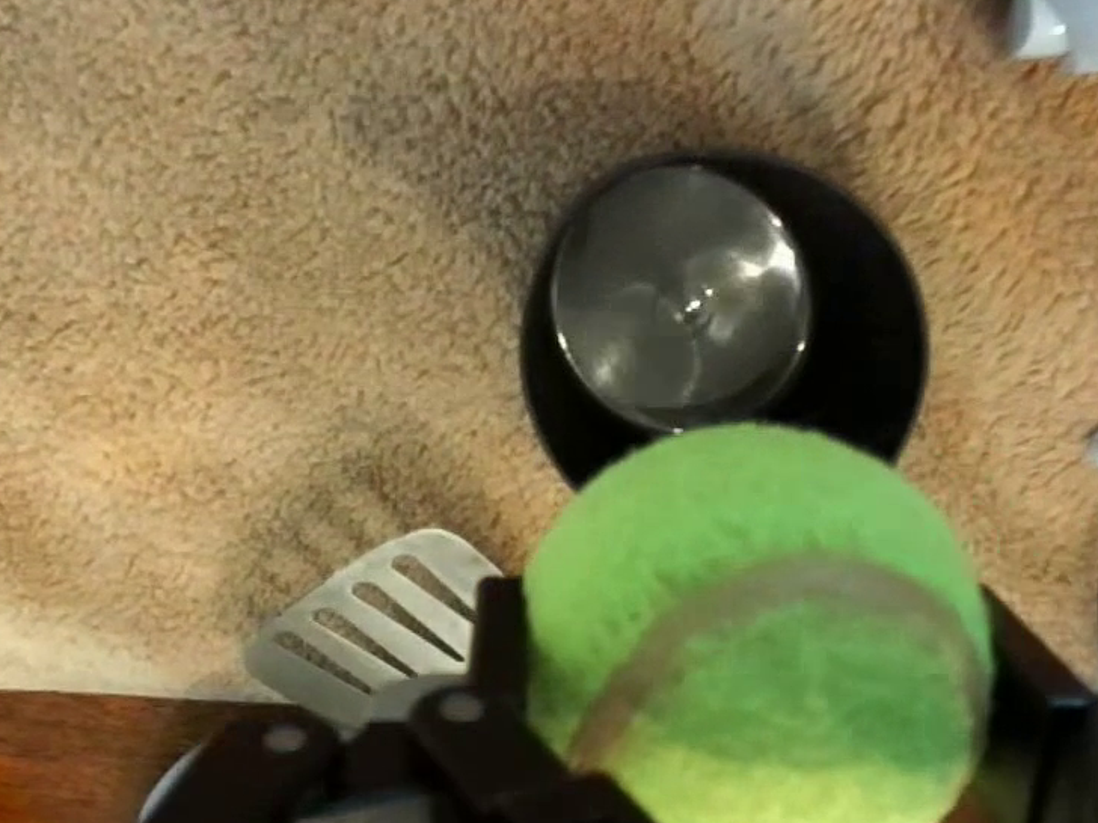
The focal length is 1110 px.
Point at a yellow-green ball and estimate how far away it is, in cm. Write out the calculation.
Position in the image: (751, 549)
Edge pixels: (583, 492), (956, 798)
Size in pixels = sqrt((956 - 583)^2 + (798 - 492)^2) = 482 px
True size ≈ 6.1 cm
Depth = focal length * true size / size in pixels = 1110 * 6.1 / 482 = 14.0 cm
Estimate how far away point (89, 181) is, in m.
0.229
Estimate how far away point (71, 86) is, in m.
0.220
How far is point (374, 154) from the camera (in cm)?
23.2
